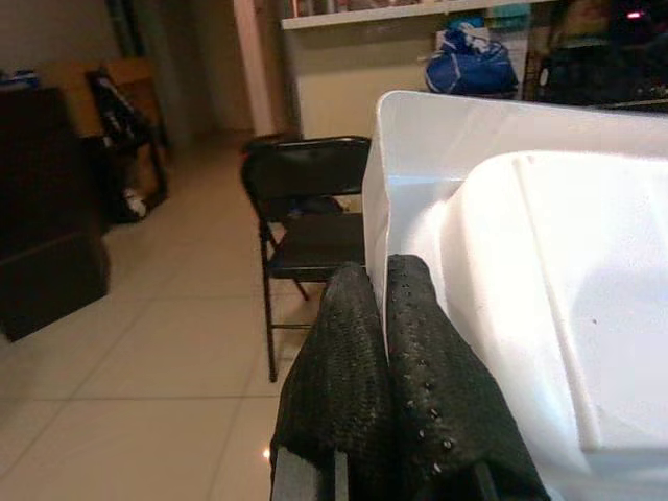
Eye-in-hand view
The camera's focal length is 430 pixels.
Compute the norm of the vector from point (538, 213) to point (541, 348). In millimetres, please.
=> 38 mm
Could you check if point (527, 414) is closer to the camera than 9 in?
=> yes
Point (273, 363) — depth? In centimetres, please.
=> 115.9 cm
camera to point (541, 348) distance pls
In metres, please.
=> 0.095 m
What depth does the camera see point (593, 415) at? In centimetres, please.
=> 8.9 cm
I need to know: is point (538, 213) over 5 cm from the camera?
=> yes
